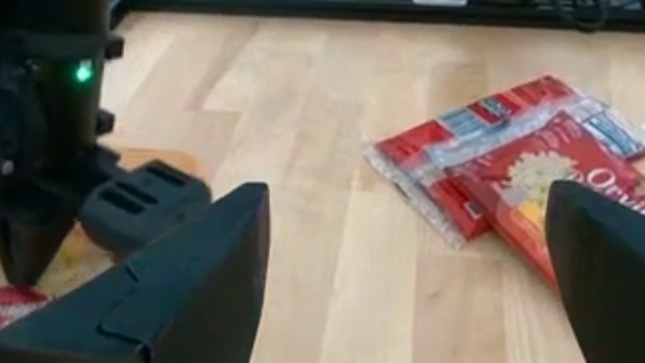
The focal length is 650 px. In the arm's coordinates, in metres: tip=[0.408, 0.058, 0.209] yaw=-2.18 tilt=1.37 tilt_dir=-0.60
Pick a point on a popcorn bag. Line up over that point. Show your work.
Popcorn bag: at (414, 158)
Going straight down, the gripper lands: below the picture
Error right in the picture ≈ 0.022 m
Error up in the picture ≈ 0.269 m
Picture right, in the arm's axes = (cos(yaw), sin(yaw)) = (cos(-2.18), sin(-2.18)) = (-0.572, -0.820)
Picture up, in the arm's axes = (-sin(yaw), cos(yaw)) = (0.820, -0.572)
Move = error right · picture right + error up · picture up = 0.022 · (-0.572, -0.820) + 0.269 · (0.820, -0.572) = (0.208, -0.172) m
Goal = tip + move = (0.408, 0.058) + (0.208, -0.172) = (0.616, -0.114) m
Length of the move = √(0.208² + (-0.172)²) = 0.270 m
Lined up before the move (within 0.02 m)? 0.270 ≥ 0.02, so no
